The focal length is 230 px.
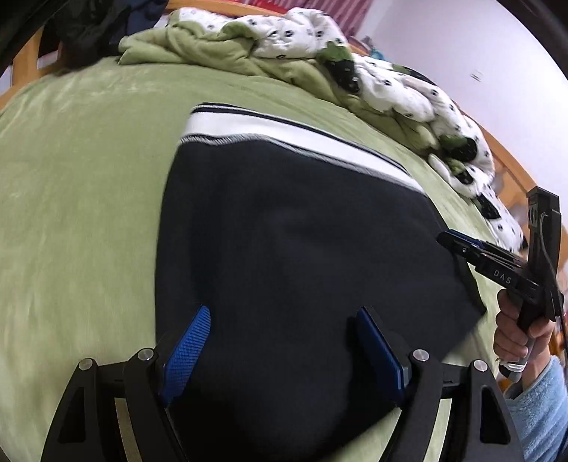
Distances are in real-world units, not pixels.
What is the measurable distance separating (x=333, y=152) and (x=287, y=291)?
152mm

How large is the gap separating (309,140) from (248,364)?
0.641 feet

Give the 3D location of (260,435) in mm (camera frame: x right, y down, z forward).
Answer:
(-11, 95, 75)

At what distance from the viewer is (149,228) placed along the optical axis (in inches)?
5.68

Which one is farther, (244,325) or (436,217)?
(436,217)

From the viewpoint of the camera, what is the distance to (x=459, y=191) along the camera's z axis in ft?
2.240

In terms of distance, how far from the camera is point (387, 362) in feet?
0.232

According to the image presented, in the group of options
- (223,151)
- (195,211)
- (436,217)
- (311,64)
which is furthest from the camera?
(311,64)

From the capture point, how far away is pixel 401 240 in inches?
7.47

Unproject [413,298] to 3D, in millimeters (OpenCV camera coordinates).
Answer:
(103, 52, 155)

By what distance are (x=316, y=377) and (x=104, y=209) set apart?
186mm

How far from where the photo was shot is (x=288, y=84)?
1.922 ft

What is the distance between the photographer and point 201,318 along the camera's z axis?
0.095 metres

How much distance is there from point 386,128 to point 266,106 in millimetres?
496

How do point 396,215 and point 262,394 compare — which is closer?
point 262,394

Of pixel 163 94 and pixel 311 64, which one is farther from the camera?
pixel 311 64

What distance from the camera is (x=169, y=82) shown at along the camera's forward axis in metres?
0.355

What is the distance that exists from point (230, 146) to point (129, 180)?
0.311 ft

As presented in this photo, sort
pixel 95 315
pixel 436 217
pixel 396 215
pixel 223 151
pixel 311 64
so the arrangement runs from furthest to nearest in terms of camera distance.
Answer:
pixel 311 64 → pixel 436 217 → pixel 396 215 → pixel 223 151 → pixel 95 315

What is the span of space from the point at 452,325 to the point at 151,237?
0.255 metres

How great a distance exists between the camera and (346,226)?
17.4 centimetres

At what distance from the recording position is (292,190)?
0.170 meters

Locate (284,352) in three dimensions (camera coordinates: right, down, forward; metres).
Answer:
(0.000, 0.062, 0.106)
